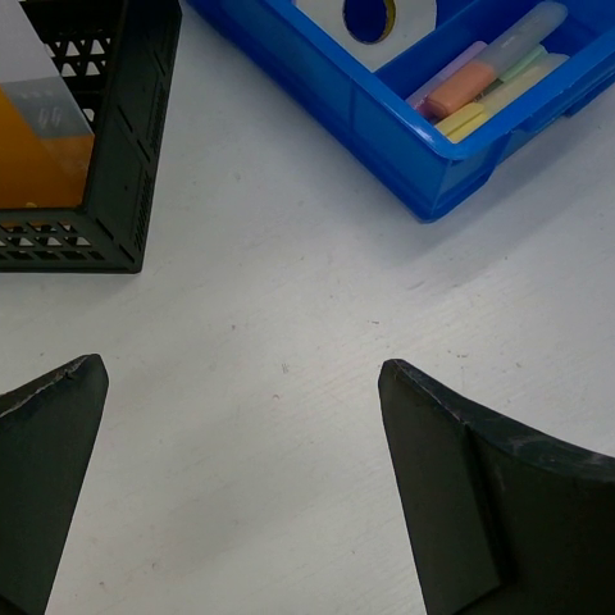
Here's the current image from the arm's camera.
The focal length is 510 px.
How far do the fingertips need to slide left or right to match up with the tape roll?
Right by 8.7 centimeters
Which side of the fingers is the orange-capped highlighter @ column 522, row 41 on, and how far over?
Right by 18.3 centimeters
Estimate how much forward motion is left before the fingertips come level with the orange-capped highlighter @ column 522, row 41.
27.6 centimeters
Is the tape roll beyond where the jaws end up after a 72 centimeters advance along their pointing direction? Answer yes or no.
No
